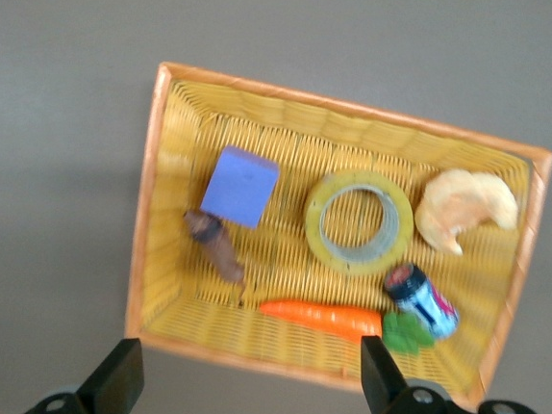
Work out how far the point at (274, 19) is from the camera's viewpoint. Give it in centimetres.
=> 40.0 centimetres.
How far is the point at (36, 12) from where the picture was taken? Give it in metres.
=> 0.401 metres.
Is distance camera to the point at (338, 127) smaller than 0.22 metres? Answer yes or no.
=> No.
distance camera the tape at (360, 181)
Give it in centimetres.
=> 38.2 centimetres.
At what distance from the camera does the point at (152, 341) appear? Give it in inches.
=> 15.2 inches.
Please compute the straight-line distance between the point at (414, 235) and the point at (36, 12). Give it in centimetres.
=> 48.8 centimetres.
